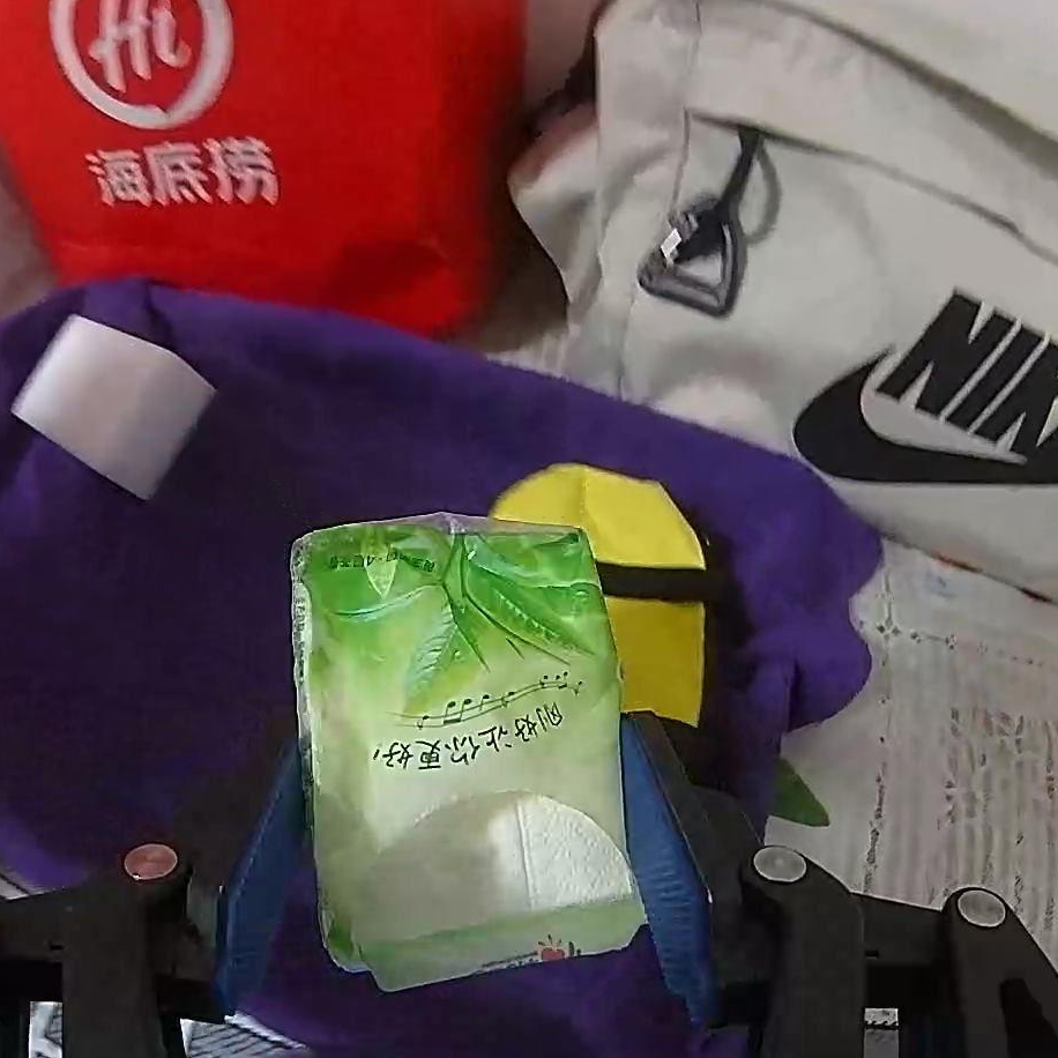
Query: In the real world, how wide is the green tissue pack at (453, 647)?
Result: Something like 0.050 m.
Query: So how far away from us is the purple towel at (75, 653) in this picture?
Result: About 0.214 m from the camera.
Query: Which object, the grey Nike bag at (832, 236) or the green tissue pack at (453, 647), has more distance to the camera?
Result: It's the grey Nike bag.
